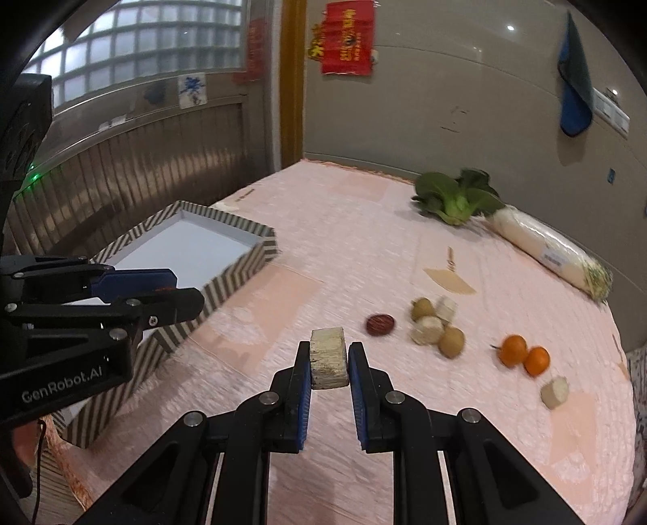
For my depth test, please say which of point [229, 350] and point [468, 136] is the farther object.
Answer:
point [468, 136]
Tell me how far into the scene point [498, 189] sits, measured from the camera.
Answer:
558 millimeters
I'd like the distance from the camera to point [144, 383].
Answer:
171 millimeters
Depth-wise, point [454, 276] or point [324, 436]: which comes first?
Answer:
point [324, 436]
